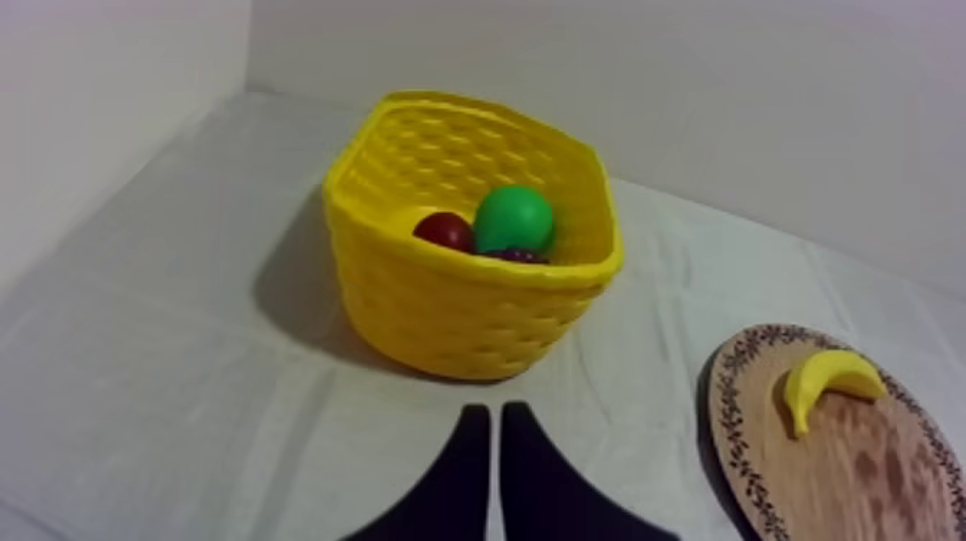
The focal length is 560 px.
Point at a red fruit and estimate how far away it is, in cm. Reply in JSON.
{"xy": [444, 228], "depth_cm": 40.8}
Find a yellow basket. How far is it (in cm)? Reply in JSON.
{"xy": [465, 314], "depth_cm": 29.9}
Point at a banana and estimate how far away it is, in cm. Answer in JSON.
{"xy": [837, 370], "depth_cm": 40.9}
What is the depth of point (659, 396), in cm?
38.4
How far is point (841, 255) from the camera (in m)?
0.673
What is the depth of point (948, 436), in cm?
41.4
